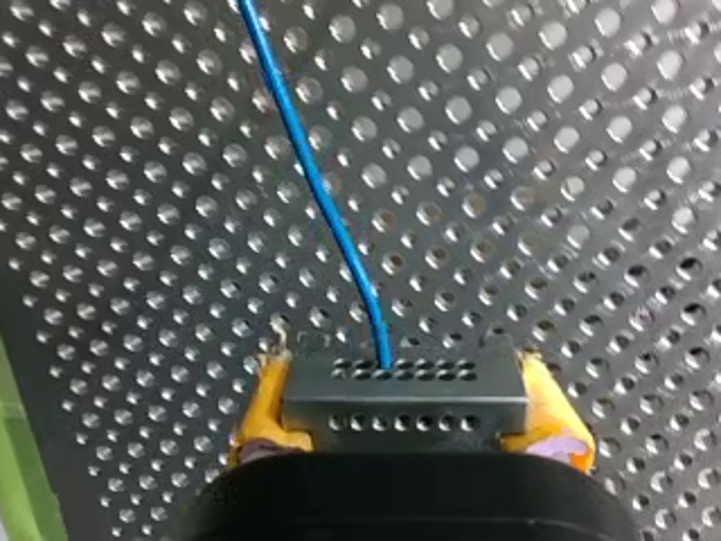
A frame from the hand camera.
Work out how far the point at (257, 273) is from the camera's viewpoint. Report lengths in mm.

318

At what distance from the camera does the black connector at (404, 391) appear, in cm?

11.3

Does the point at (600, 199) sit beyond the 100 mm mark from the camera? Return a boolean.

True

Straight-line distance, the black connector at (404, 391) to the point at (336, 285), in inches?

7.8

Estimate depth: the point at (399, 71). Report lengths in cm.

27.7

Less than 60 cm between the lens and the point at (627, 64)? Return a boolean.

True

